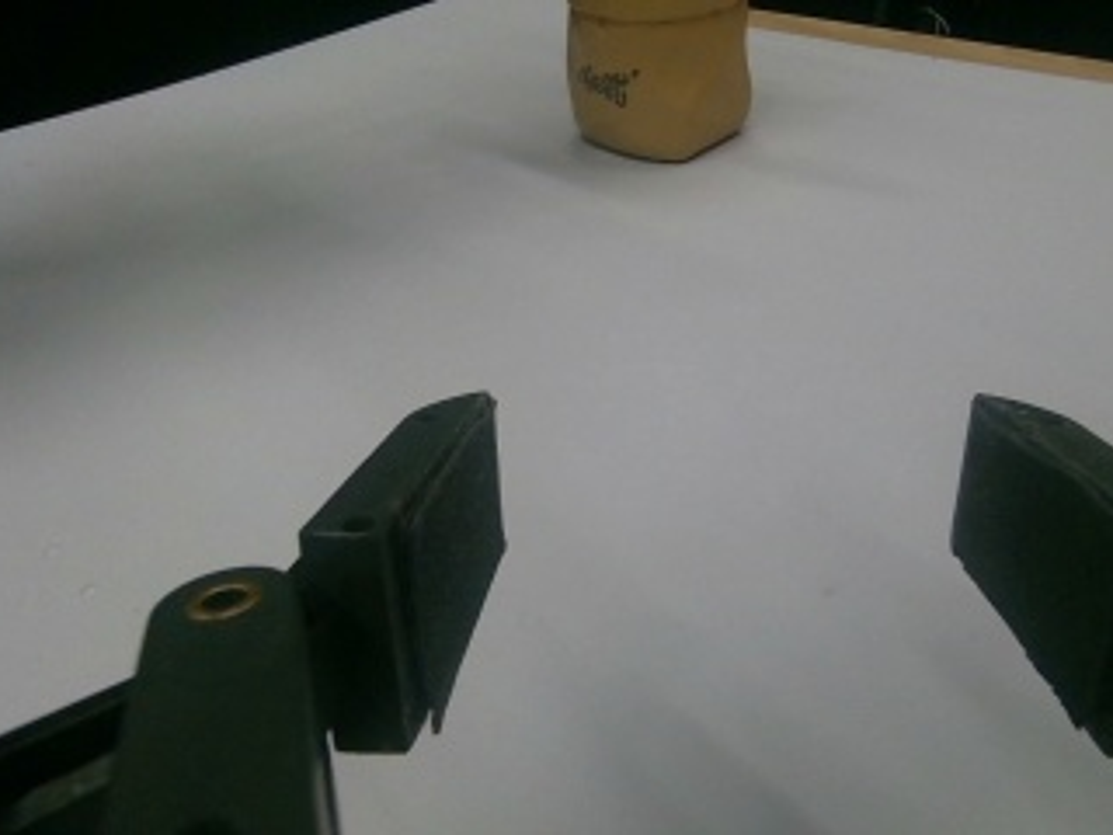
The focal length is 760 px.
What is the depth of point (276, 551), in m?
0.185
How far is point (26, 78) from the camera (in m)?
0.531
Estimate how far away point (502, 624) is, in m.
0.164
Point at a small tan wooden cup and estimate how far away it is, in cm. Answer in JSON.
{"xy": [655, 71], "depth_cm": 30.4}
